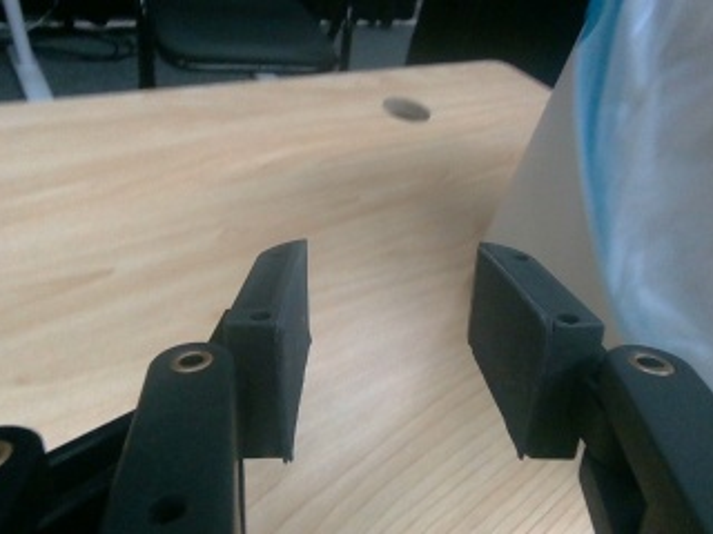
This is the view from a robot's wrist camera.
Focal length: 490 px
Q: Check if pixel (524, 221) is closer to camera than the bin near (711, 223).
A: no
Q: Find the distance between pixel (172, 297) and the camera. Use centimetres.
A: 25.8 cm
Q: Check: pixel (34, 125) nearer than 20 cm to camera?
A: no
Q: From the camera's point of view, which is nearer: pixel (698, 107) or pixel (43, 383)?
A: pixel (698, 107)
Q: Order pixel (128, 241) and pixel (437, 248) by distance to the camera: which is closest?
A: pixel (128, 241)
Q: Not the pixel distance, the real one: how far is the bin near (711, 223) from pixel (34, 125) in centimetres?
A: 40.3 cm
